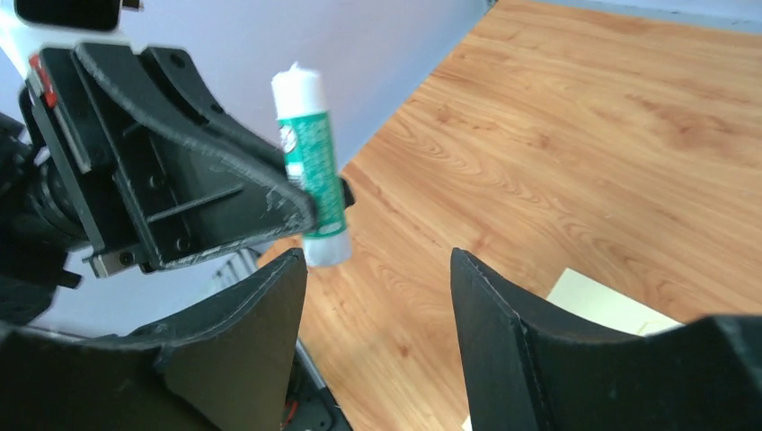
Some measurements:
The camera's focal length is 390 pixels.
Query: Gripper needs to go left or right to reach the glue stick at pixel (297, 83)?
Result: left
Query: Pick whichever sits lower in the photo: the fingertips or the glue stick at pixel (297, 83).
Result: the fingertips
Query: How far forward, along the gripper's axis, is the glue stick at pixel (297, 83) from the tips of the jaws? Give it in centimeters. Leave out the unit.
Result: 4.3
